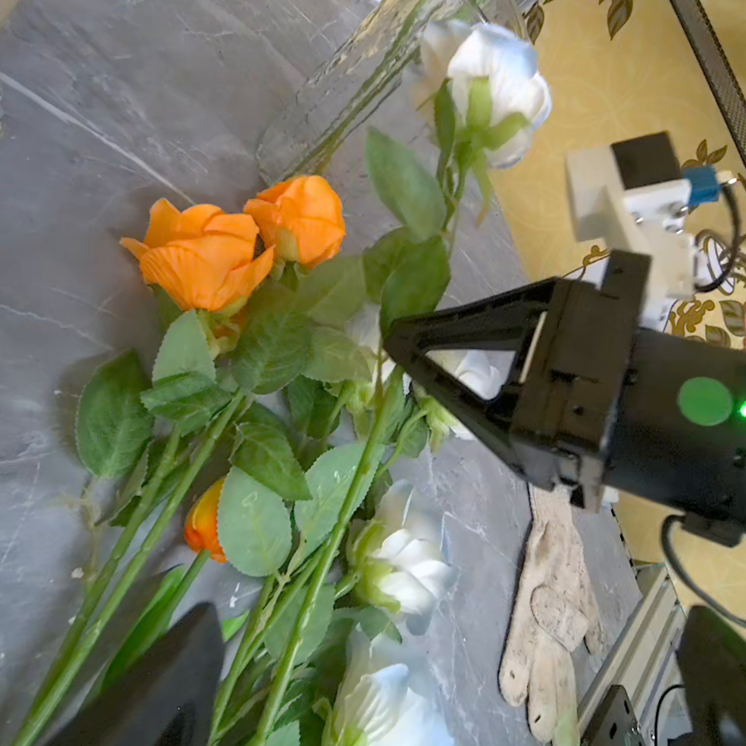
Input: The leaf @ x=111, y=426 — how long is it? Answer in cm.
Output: 5.1 centimetres
